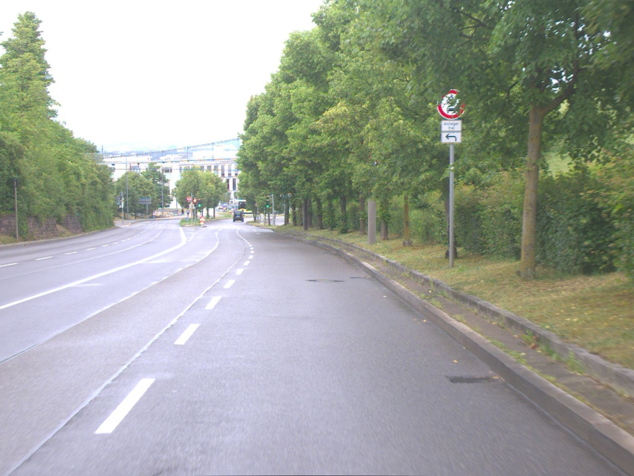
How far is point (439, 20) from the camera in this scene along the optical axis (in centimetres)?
1927

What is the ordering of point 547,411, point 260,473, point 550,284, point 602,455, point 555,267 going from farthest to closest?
point 555,267, point 550,284, point 547,411, point 602,455, point 260,473

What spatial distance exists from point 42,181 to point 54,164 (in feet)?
28.1

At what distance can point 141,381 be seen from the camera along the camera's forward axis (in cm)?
1224

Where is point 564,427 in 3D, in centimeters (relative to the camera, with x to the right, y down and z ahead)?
(176, 134, 972)

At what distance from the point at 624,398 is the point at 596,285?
29.9 feet

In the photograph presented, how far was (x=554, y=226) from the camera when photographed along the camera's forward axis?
72.3 ft

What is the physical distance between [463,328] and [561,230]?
5.30 metres

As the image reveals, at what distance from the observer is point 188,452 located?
8.58 meters

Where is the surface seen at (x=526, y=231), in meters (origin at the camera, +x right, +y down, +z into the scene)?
(3.93, -0.12, 25.45)

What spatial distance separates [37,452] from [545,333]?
22.3 ft

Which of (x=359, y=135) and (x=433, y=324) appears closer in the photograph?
(x=433, y=324)

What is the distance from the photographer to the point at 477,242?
3226 centimetres

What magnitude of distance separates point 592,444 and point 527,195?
16.7 metres

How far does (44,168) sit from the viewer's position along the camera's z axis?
2513 inches

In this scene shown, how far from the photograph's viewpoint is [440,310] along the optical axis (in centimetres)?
1958

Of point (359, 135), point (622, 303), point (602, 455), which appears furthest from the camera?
point (359, 135)

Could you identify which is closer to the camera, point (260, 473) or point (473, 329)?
point (260, 473)

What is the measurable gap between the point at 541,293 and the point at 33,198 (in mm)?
45625

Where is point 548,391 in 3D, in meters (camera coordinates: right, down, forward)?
(1.87, 1.23, 10.99)

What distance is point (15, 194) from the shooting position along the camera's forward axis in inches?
2404

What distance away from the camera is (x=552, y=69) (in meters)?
20.5

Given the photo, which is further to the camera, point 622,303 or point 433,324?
point 433,324
